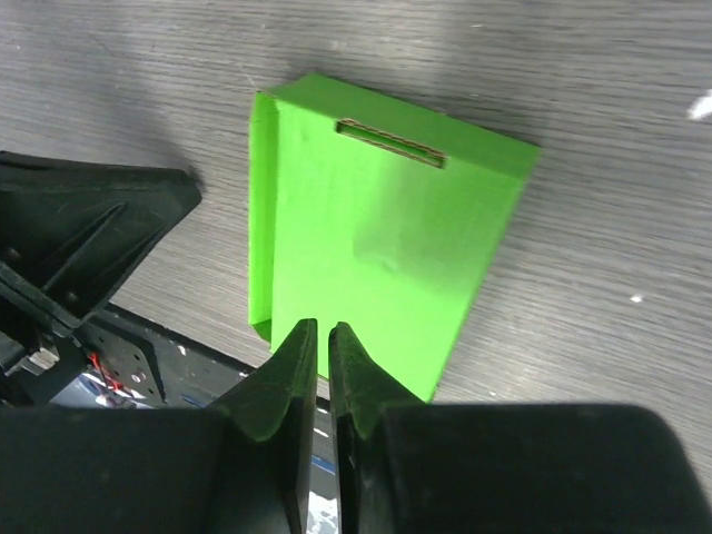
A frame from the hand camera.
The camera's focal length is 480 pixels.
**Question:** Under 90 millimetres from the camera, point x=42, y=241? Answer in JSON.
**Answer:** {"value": false}

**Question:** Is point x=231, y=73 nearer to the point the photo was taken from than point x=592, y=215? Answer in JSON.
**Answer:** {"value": false}

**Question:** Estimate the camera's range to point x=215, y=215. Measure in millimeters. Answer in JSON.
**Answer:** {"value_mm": 235}

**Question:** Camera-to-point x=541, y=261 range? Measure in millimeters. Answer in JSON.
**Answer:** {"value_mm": 169}

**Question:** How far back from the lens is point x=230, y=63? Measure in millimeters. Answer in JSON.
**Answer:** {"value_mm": 180}

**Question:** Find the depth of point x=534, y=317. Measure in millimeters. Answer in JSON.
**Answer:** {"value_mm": 182}

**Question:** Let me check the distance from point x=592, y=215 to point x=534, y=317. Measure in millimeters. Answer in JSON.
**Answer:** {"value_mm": 47}

